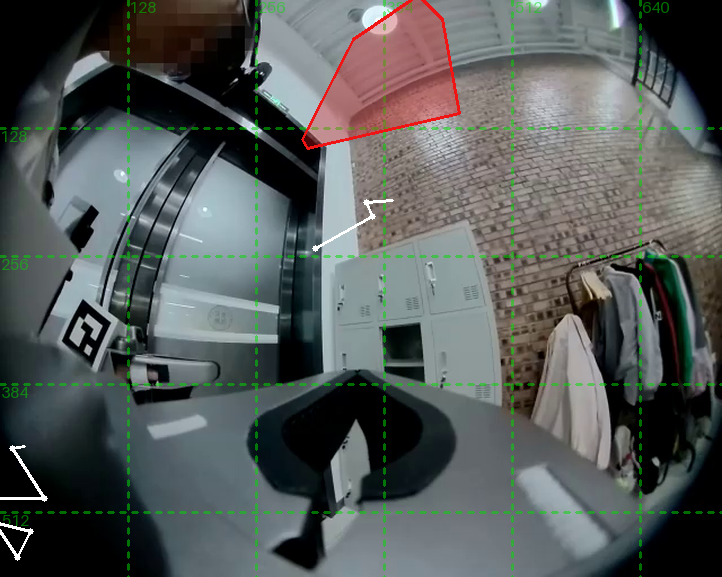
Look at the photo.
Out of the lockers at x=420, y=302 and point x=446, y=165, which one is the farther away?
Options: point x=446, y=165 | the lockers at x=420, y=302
point x=446, y=165
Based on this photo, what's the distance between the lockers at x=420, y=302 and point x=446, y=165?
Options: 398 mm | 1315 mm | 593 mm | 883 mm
1315 mm
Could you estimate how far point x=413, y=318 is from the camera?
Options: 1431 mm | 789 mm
789 mm
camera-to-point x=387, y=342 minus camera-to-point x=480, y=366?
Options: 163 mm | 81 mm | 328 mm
328 mm
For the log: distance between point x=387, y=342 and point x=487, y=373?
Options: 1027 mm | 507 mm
507 mm
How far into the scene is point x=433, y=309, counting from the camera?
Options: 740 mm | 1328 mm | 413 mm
740 mm
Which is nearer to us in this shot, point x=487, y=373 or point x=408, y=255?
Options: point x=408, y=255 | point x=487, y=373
point x=487, y=373
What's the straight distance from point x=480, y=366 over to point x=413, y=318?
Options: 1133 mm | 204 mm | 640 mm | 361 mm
361 mm
